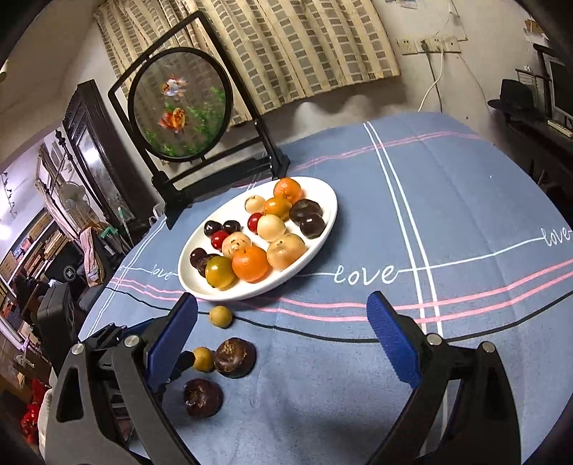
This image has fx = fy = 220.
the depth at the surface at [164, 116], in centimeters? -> 42.3 centimeters
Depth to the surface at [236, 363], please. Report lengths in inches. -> 6.7 inches
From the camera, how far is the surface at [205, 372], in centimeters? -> 18.5 centimeters
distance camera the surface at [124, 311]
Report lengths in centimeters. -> 33.2 centimeters
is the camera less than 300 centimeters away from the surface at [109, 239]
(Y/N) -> Y
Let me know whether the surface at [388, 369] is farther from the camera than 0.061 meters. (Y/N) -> Y
